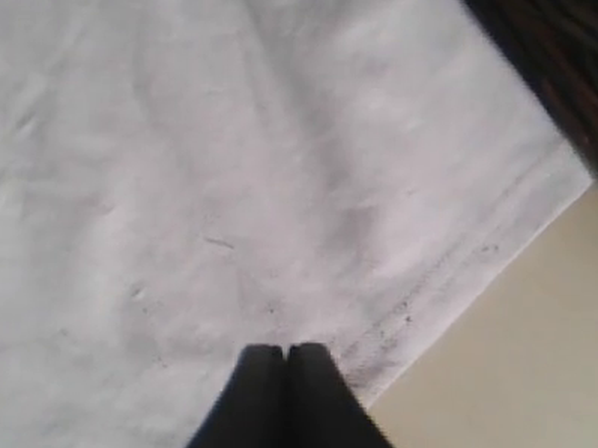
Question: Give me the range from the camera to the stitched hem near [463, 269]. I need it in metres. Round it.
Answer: 0.29 metres

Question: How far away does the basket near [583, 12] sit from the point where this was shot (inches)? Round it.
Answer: 9 inches

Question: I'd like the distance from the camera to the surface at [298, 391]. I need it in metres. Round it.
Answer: 0.10 metres

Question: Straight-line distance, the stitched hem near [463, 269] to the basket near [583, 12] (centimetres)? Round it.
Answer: 10 centimetres

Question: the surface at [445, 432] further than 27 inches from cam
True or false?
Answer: False

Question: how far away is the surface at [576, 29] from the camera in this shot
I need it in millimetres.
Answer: 246 millimetres

